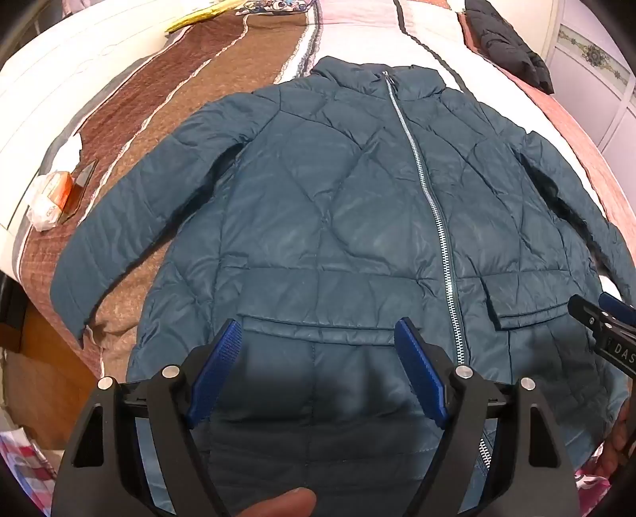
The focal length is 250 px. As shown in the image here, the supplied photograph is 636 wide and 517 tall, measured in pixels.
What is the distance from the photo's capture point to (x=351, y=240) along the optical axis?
20.4cm

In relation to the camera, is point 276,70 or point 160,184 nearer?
point 160,184

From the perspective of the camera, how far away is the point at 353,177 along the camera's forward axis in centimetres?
23.3

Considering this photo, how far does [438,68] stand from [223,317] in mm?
662

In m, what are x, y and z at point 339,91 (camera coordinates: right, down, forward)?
(0.037, -0.260, 0.308)

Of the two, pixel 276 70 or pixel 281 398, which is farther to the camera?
pixel 276 70

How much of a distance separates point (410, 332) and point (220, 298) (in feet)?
0.471

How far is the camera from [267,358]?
15.7 cm

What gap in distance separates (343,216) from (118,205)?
0.297m

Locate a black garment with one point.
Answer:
(508,43)

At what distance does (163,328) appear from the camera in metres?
0.166

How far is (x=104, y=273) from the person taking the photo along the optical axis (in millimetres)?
219

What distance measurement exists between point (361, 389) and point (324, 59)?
50.2 centimetres

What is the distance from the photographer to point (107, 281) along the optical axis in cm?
21.7

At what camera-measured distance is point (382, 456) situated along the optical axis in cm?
11.8

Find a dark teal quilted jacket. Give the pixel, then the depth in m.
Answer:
(318,206), 0.218 m

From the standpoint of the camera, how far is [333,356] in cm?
16.2

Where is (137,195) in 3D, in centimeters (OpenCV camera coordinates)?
(-22.9, -8.5, 24.7)

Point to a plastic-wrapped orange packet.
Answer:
(52, 194)

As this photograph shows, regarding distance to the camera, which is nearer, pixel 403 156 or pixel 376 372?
pixel 376 372
